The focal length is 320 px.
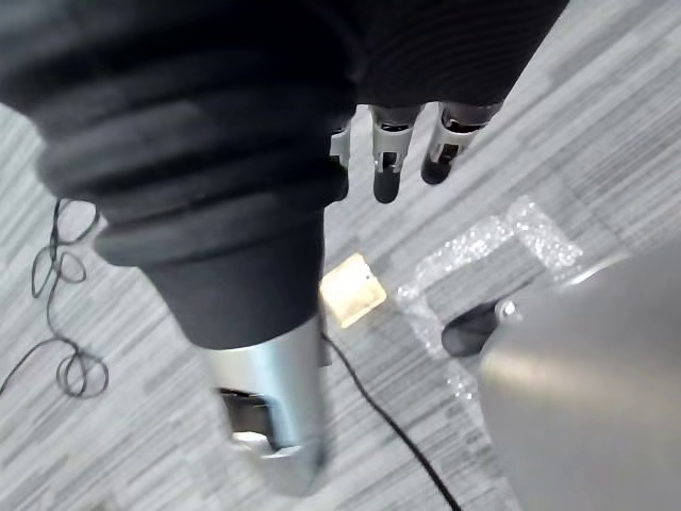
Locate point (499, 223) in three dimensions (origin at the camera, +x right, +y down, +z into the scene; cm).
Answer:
(28.6, -7.5, 54.5)

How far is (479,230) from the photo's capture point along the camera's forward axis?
55.3cm

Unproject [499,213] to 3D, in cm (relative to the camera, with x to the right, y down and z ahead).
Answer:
(28.7, -9.2, 54.7)

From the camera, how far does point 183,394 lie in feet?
2.437

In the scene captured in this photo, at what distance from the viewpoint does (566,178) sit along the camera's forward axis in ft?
1.731

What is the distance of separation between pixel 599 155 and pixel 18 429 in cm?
172.2

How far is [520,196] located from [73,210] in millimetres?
1226

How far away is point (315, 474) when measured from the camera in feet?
0.217

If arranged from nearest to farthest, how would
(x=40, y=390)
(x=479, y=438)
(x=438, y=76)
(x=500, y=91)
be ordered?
(x=438, y=76) → (x=500, y=91) → (x=479, y=438) → (x=40, y=390)

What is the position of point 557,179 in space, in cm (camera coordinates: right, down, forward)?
(37.4, -14.6, 53.1)

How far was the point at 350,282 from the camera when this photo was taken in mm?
643

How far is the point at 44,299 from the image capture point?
101.8cm

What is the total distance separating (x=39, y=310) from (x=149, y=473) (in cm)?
65.7

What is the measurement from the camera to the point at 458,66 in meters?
0.065

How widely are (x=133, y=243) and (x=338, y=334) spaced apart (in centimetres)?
61.1

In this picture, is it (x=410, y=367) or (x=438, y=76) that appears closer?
(x=438, y=76)

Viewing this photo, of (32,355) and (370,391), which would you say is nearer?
(370,391)

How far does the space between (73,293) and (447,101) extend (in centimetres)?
122.8

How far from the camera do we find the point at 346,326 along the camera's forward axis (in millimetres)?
637

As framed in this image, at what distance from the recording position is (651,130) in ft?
1.638

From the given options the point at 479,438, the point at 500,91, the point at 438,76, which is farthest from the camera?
the point at 479,438

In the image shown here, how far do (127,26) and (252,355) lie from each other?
47mm

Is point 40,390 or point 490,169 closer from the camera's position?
point 490,169
